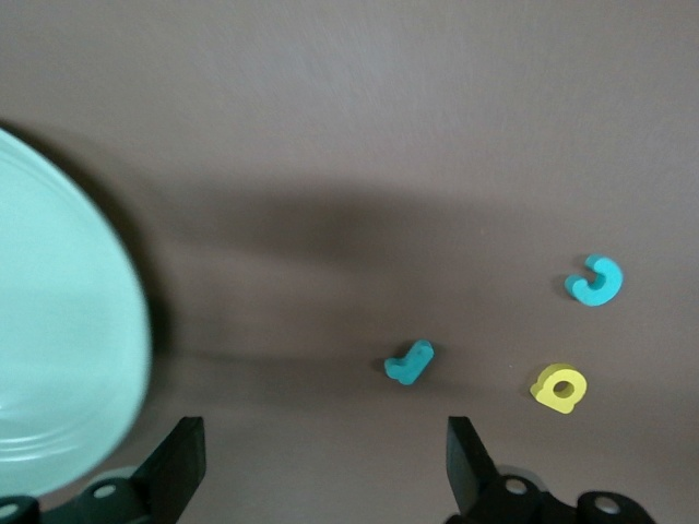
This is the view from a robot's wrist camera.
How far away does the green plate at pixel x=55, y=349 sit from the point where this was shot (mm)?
Approximately 208 millimeters.
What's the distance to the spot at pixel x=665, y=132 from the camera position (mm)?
Approximately 195 millimeters.
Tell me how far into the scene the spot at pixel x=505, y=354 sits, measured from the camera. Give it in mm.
Approximately 224 millimeters.
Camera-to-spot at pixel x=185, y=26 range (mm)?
Approximately 176 millimeters.
